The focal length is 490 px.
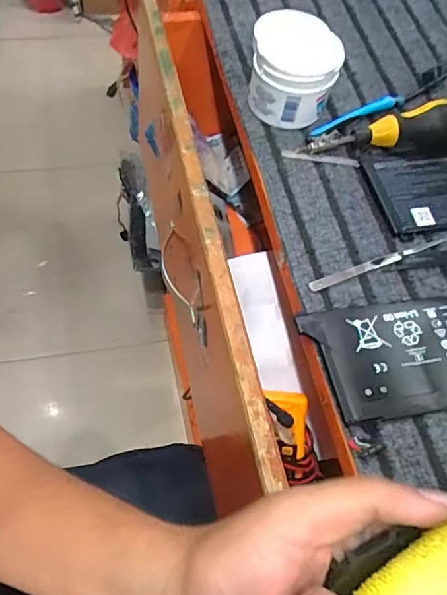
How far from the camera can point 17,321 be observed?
1213 millimetres

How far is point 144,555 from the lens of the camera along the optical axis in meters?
0.20

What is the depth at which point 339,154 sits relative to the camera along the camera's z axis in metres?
0.49

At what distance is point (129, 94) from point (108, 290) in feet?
2.39

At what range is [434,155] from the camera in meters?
0.49

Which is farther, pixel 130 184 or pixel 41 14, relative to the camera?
pixel 41 14

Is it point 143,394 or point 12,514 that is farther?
point 143,394

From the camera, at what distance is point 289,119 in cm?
48.6

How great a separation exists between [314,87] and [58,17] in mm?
1782

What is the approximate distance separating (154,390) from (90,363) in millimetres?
171

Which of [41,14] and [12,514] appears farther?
[41,14]

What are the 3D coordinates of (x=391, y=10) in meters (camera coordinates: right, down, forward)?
(0.187, -0.320, 0.633)

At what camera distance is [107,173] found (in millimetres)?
1473

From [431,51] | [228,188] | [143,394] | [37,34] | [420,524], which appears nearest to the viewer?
[420,524]

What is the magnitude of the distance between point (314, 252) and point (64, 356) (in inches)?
35.33

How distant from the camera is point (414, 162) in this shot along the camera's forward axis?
19.09 inches

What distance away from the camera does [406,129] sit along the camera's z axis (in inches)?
19.08

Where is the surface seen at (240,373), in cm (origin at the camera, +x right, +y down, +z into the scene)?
(1.2, 5.6, 35.5)

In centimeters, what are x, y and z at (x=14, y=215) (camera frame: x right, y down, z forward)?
(-58.0, -22.3, 136.6)

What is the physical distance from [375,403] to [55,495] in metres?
0.22

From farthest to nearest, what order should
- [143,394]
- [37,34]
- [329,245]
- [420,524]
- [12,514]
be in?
[37,34] > [143,394] > [329,245] > [12,514] > [420,524]

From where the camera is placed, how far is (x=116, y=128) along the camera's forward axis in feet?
5.17

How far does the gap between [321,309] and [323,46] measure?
0.833ft
